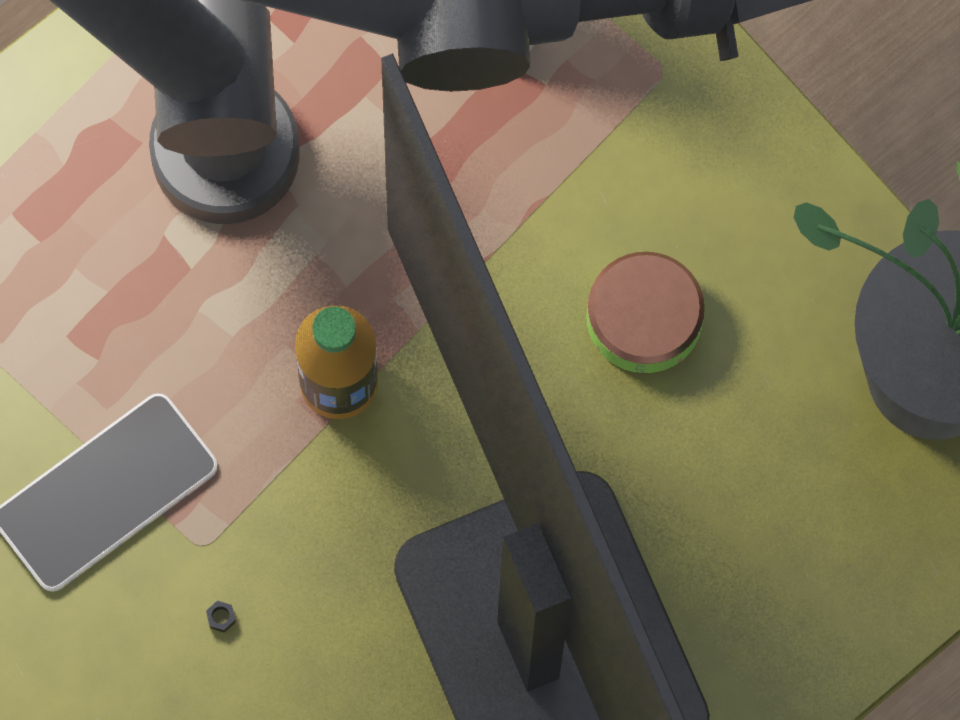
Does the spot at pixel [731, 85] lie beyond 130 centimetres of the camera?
Yes
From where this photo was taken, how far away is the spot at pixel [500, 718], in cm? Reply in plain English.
The spot at pixel [500, 718] has a depth from the camera of 301 centimetres.
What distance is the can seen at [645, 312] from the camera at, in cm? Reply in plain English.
Looking through the camera, the can seen at [645, 312] is about 306 centimetres away.
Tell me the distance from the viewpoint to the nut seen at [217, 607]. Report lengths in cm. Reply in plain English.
From the viewpoint of this photo, the nut seen at [217, 607] is 303 centimetres away.
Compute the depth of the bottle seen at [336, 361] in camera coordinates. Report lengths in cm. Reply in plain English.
The camera is separated from the bottle seen at [336, 361] by 296 centimetres.
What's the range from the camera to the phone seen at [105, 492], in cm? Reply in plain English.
The depth of the phone seen at [105, 492] is 305 centimetres.
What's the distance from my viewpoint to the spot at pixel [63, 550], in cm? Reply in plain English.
In this image, the depth of the spot at pixel [63, 550] is roughly 304 centimetres.
